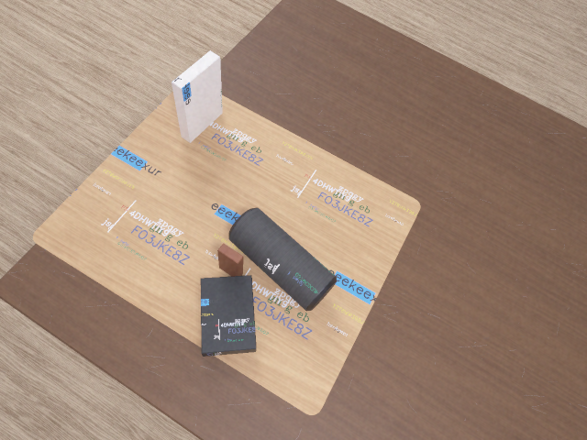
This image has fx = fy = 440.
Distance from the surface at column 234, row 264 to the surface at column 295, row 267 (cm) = 7 cm
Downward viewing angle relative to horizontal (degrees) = 63 deg
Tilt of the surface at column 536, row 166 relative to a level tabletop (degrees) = 0 deg
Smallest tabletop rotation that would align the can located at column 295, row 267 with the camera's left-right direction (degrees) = 42 deg
